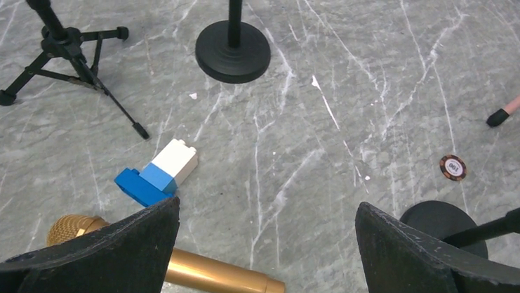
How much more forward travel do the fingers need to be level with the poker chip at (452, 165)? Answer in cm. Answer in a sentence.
The poker chip at (452, 165) lies ahead of the gripper tips, along the gripper axis, by 19.8 centimetres.

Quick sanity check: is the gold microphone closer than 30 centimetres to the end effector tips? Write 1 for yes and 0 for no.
1

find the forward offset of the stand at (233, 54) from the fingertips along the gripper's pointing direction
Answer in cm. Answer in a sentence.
Projected onto the approach axis, the distance from the fingertips to the stand at (233, 54) comes to 31.6 centimetres.

